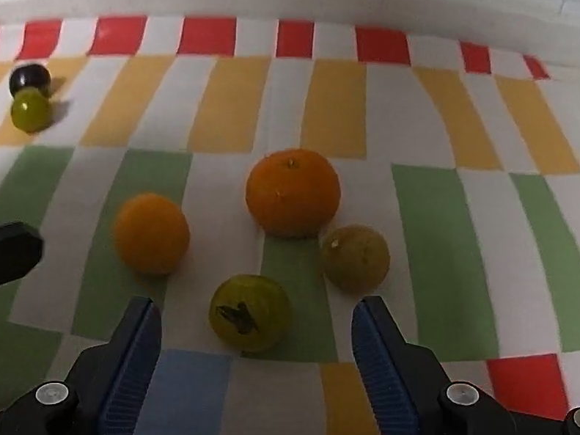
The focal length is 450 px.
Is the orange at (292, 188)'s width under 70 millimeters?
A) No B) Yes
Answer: B
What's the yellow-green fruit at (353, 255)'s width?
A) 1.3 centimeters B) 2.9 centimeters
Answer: B
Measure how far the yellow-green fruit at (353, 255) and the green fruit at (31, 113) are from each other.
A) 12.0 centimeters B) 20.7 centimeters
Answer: B
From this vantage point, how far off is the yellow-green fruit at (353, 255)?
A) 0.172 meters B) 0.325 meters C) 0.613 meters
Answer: A
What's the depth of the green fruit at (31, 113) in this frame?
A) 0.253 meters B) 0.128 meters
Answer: A
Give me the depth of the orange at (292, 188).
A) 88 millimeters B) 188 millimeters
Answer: B
